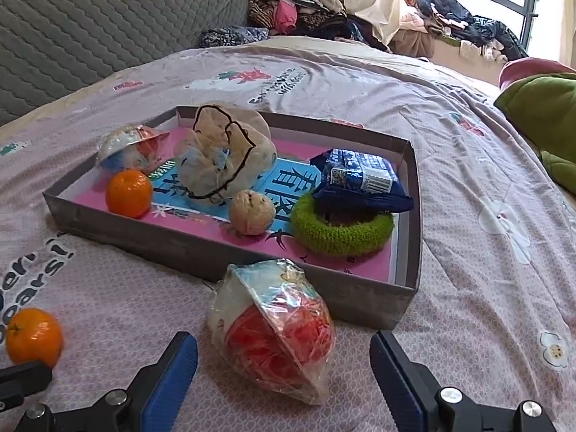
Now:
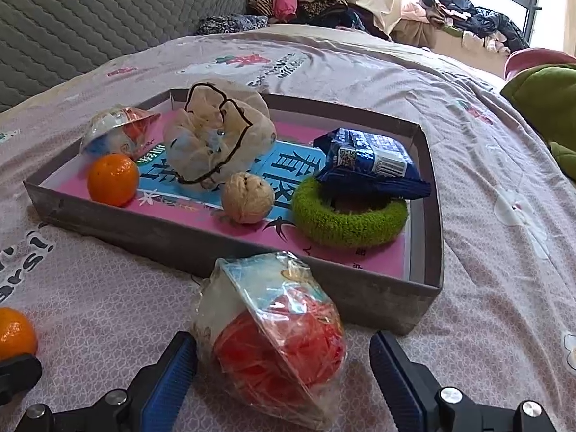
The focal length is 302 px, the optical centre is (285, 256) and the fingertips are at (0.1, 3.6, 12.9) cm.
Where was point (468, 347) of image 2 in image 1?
[446, 342]
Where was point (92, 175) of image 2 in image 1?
[110, 190]
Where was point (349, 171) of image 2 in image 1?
[340, 189]
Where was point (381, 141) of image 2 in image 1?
[370, 160]
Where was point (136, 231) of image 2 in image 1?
[152, 241]
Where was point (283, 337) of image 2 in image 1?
[282, 324]
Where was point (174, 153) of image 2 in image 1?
[184, 170]
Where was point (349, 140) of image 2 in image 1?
[341, 160]
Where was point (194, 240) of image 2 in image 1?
[204, 249]
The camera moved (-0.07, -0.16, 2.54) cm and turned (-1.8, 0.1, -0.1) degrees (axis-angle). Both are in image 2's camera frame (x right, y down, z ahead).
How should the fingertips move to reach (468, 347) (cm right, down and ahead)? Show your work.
Same point in image 1: (446, 342)
Lens distortion: too large to triangulate
Estimated depth ≈ 13.1 cm
Right of the camera ≈ 9.5 cm
Down from the camera ≈ 4.7 cm
From the fingertips = (right, down, depth) - fingertips = (9.5, 4.7, 13.1) - (0.1, 3.6, 12.9) = (9.4, 1.1, 0.2) cm
Between the fingers? no
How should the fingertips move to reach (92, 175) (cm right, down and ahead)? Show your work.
Same point in image 1: (110, 190)
Lens distortion: too large to triangulate
Estimated depth ≈ 17.6 cm
Right of the camera ≈ -13.6 cm
Down from the camera ≈ -5.7 cm
From the fingertips = (right, down, depth) - fingertips = (-13.6, -5.7, 17.6) - (0.1, 3.6, 12.9) = (-13.7, -9.3, 4.7) cm
Between the fingers? no
